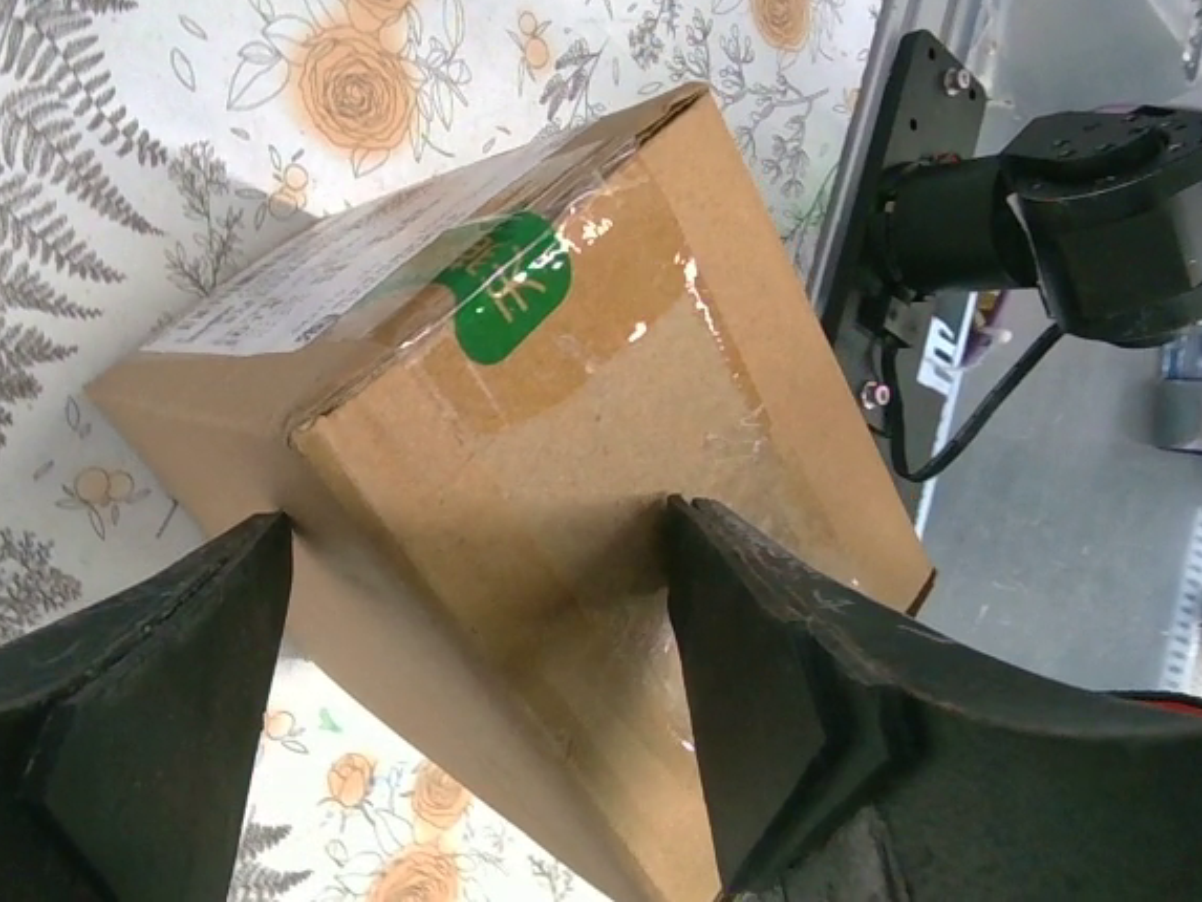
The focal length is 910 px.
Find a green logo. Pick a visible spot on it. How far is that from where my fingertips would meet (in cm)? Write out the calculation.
Where the fingertips would meet: at (481, 522), depth ≈ 14.9 cm
Green logo: at (506, 282), depth ≈ 12.8 cm
Forward = object depth - fingertip depth = 12.8 - 14.9 = -2.1 cm
Right of the fingertips ≈ 0.4 cm
Down from the fingertips ≈ -3.7 cm
Total distance = sqrt(forward^2 + right^2 + down^2) = sqrt((-2.1)^2 + 0.4^2 + (-3.7)^2) = 4.3 cm
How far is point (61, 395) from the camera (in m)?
0.261
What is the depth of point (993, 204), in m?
0.389
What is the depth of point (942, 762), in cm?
6.1
